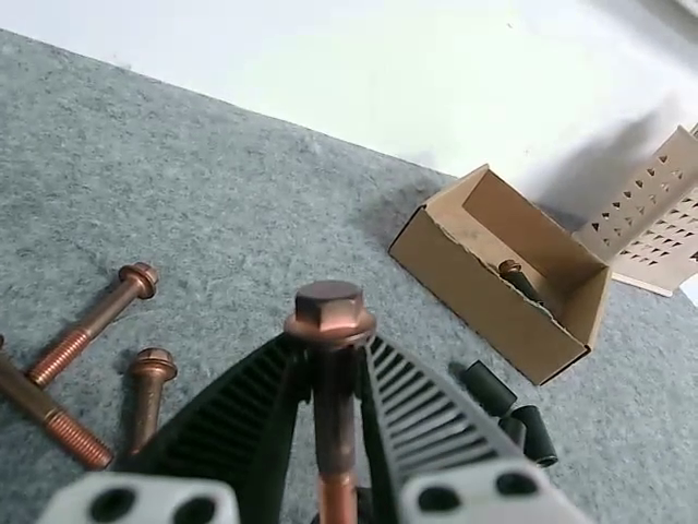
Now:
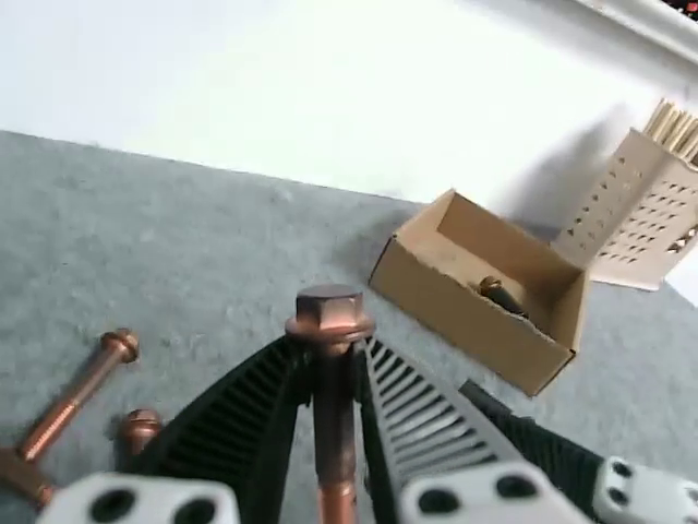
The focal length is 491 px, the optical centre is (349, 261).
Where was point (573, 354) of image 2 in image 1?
[587, 350]
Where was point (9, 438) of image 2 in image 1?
[19, 359]
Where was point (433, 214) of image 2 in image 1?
[464, 189]
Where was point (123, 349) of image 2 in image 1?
[140, 285]
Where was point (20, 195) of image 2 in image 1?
[46, 110]
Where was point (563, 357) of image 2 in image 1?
[576, 351]
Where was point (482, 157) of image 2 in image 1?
[520, 135]
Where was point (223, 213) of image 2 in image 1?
[250, 157]
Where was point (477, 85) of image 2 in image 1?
[529, 58]
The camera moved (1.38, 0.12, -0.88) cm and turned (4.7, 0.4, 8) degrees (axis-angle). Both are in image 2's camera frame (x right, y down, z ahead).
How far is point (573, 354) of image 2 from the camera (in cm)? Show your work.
Match in image 1: (587, 350)
Lens distortion: small
With the camera's turn undone = (587, 350) rotated by (-4.7, -0.4, -8) degrees = (599, 357)
Disparity in x = 599 − 573 = 26 px
Pixels from centre = 599 − 349 = 250 px
Depth = (focal length × move right − pixels from centre × move ahead) ÷ disparity = (491 × 1.38 − 250 × (-0.88)) ÷ 26 = (677.58 − (-220)) ÷ 26 = 897.58 ÷ 26 = 34.5 cm
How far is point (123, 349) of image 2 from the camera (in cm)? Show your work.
Match in image 1: (140, 285)
Lens distortion: small
With the camera's turn undone = (140, 285) rotated by (-4.7, -0.4, -8) degrees = (142, 355)
Disparity in x = 142 − 123 = 19 px
Pixels from centre = 142 − 349 = -207 px
Depth = (focal length × move right − pixels from centre × move ahead) ÷ disparity = (491 × 1.38 − (-207) × (-0.88)) ÷ 19 = (677.58 − 182.16) ÷ 19 = 495.42 ÷ 19 = 26.1 cm
